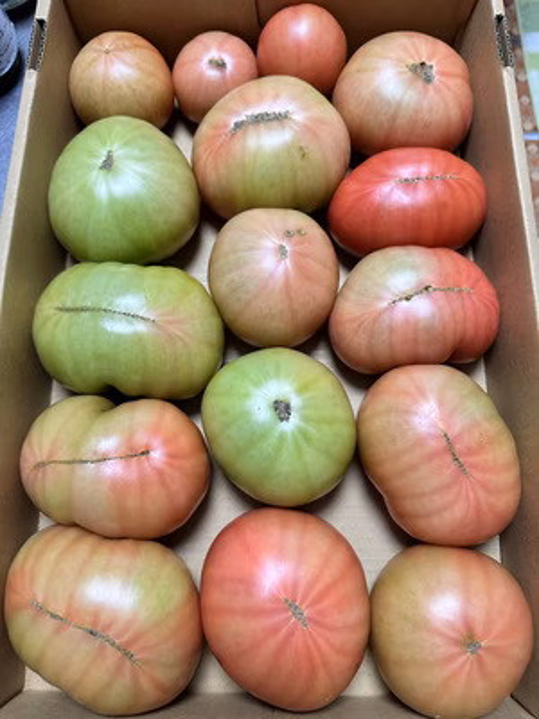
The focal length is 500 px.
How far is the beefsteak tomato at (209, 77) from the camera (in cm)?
37.1
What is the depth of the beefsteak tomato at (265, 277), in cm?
31.0
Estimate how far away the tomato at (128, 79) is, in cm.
35.5
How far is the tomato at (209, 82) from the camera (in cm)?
37.1
